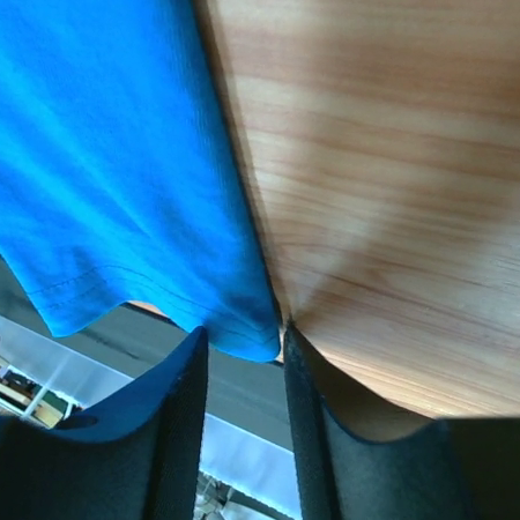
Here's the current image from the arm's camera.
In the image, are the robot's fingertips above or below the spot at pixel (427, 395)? above
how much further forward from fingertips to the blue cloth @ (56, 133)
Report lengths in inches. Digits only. 0.4
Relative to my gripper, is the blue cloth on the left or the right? left
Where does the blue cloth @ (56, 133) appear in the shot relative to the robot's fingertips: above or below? above
